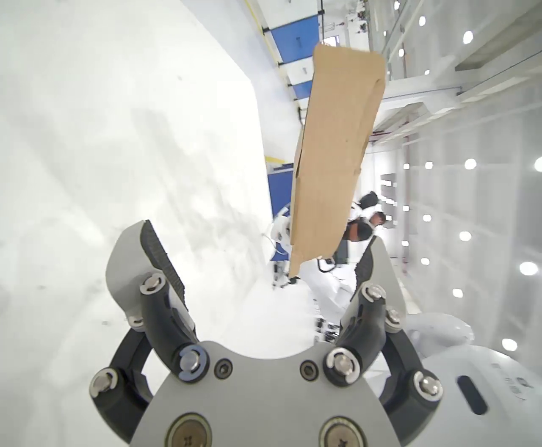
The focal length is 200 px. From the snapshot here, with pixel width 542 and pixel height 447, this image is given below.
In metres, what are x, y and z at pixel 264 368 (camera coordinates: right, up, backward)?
(0.000, -0.040, -0.057)

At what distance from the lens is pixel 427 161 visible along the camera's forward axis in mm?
6038

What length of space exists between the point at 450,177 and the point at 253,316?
21.001 ft

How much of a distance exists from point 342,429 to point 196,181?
1.144 feet

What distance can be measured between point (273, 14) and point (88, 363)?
16.356 ft

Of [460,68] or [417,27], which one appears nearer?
[460,68]

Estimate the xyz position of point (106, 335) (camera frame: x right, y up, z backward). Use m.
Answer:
(-0.151, -0.102, -0.186)

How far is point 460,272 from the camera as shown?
497.0cm

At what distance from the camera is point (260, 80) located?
10.399 feet

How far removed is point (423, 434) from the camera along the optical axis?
0.26m

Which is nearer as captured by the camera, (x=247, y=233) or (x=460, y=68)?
(x=247, y=233)

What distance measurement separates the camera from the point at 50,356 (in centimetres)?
14.1

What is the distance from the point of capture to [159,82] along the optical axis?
0.27 metres

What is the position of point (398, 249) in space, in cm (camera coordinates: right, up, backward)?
(482.0, -75.5, -712.5)

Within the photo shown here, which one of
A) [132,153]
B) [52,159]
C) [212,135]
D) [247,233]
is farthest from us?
[247,233]

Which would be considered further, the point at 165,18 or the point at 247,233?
the point at 247,233

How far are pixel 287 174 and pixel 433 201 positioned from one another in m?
6.75

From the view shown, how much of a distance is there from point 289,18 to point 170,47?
4.73 m

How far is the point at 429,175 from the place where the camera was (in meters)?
6.01

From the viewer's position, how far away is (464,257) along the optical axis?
15.995 ft

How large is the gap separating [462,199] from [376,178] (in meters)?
2.77

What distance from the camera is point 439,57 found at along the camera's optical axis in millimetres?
4524

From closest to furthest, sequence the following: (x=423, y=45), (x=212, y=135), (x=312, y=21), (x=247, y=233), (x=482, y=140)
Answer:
(x=212, y=135) < (x=247, y=233) < (x=312, y=21) < (x=482, y=140) < (x=423, y=45)
